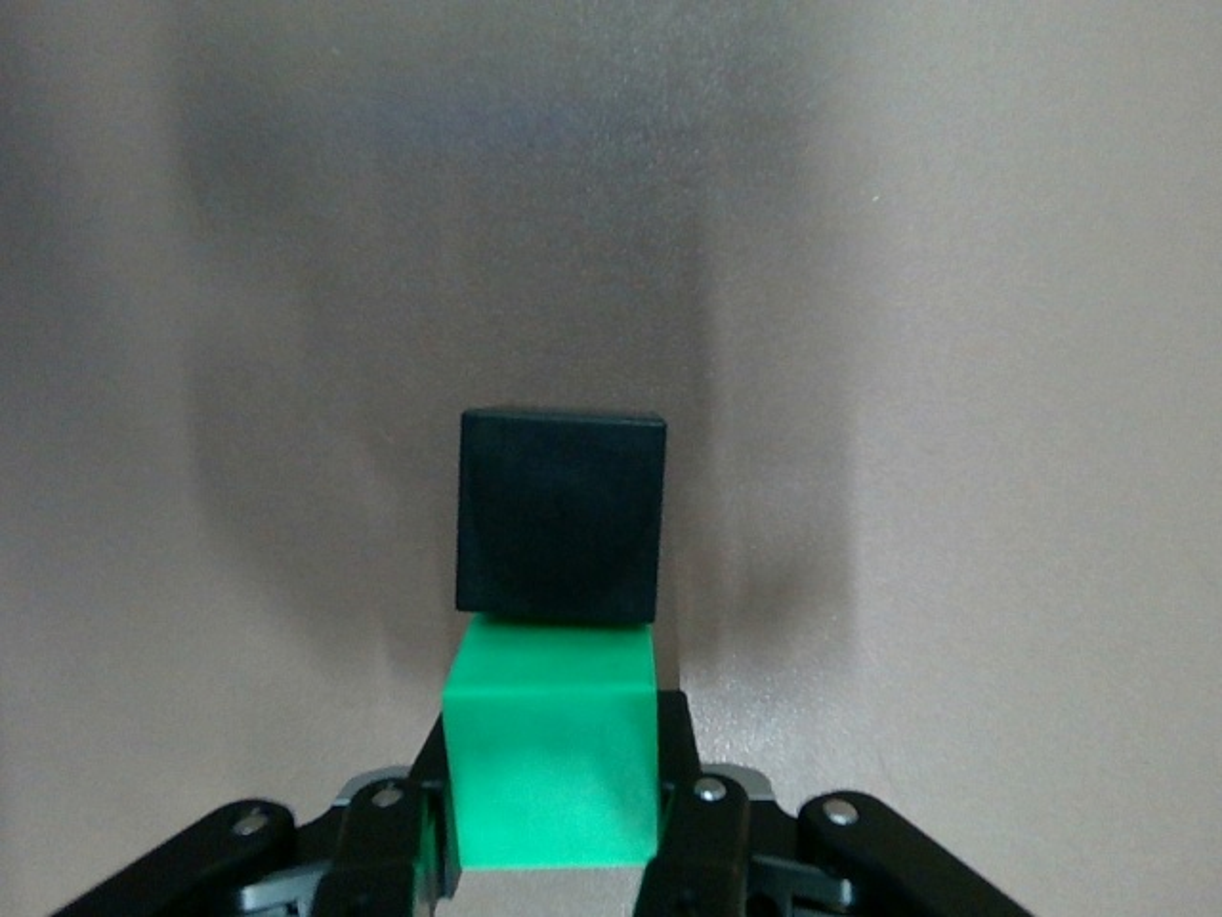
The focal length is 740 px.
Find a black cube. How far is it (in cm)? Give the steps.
Location: (562, 512)
Edges: (554, 623), (564, 411)
Apparent size = sqrt((564 - 554)^2 + (623 - 411)^2) = 212 px
Real size ≈ 3.9 cm
Depth = focal length * real size / apparent size = 740 * 3.9 / 212 = 13.6 cm
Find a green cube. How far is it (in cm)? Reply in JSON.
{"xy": [550, 751], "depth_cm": 11.9}
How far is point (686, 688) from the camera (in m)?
0.166
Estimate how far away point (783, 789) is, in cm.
16.7
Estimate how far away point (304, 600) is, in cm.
16.6
